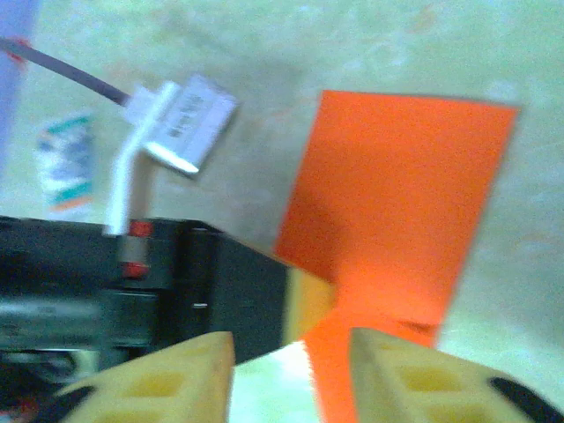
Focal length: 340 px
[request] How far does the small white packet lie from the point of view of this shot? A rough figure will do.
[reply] Approximately 353 mm.
